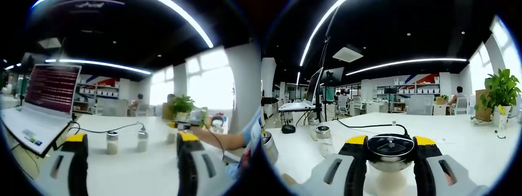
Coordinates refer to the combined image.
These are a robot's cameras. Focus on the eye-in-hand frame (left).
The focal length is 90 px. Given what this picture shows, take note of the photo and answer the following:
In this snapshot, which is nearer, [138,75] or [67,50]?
[67,50]

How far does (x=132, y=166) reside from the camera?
0.22 metres

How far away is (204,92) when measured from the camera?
6.159ft

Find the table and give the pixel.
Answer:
(134,171)

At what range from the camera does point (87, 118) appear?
82.3 centimetres

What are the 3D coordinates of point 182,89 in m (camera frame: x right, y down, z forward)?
(1.761, -0.279, 2.658)

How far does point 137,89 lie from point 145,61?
2.70 m

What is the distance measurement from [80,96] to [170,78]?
4855 mm

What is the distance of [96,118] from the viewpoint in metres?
0.90

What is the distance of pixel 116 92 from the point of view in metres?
5.17

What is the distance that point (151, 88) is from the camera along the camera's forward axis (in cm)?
452.1

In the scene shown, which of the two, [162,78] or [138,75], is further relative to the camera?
[138,75]

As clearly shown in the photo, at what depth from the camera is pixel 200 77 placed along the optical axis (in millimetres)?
2018

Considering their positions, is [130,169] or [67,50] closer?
[130,169]

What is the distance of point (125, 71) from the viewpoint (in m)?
5.26

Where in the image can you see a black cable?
(110,130)

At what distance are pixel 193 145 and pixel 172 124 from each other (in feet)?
1.18

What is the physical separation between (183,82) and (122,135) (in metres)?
2.93

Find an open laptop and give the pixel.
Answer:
[36, 110]

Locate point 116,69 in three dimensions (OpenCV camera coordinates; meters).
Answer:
(-0.982, -1.681, 4.989)
